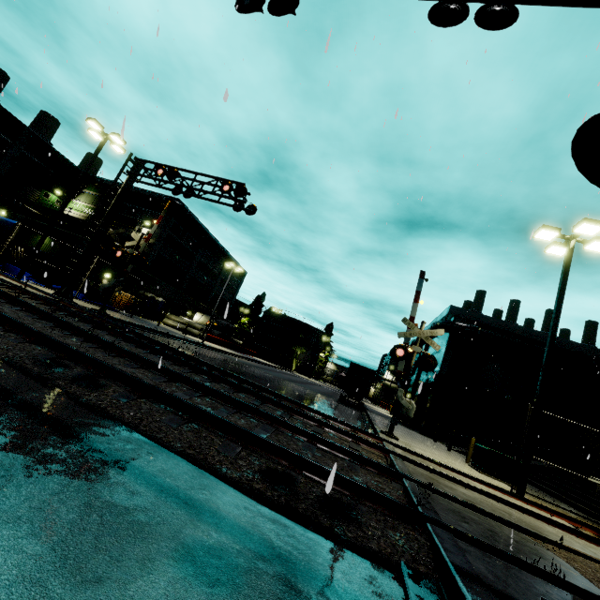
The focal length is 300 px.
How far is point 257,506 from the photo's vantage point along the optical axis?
126 inches

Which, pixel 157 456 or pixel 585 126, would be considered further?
pixel 157 456

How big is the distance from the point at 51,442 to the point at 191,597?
81.0 inches

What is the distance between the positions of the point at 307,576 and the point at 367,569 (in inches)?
31.6

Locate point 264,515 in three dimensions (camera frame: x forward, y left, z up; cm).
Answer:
(308, 36, -221)

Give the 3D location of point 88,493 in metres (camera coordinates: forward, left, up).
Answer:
(2.36, 1.67, -1.53)

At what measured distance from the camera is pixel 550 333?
10977 mm

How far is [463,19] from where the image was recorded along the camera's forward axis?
535 centimetres

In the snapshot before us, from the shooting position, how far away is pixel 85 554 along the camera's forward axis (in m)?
1.82

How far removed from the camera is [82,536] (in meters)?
1.94

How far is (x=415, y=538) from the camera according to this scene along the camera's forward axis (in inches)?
141

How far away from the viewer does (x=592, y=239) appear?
452 inches

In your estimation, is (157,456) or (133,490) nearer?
(133,490)

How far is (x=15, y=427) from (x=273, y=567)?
2.70m

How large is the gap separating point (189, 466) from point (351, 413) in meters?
17.7

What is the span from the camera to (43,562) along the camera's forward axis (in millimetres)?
1674

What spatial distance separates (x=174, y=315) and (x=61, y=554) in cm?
4339

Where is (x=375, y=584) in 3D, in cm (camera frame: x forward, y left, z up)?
(267, -67, -253)

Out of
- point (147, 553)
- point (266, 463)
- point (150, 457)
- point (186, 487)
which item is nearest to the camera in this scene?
point (147, 553)

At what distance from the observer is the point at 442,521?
3.90 metres

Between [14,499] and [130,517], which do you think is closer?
[14,499]

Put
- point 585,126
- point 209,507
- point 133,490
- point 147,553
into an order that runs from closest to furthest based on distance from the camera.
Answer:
point 147,553, point 585,126, point 133,490, point 209,507

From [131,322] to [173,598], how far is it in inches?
765
